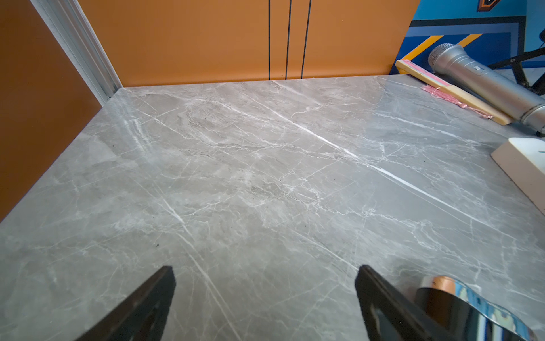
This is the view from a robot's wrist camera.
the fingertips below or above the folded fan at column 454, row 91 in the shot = Below
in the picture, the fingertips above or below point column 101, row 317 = Above
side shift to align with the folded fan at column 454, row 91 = Right: 0.324 m
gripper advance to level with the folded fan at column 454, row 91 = 0.284 m
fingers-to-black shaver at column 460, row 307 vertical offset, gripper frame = Down: 0.034 m
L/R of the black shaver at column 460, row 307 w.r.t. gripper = Right
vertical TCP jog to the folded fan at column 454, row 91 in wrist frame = Up: 0.049 m
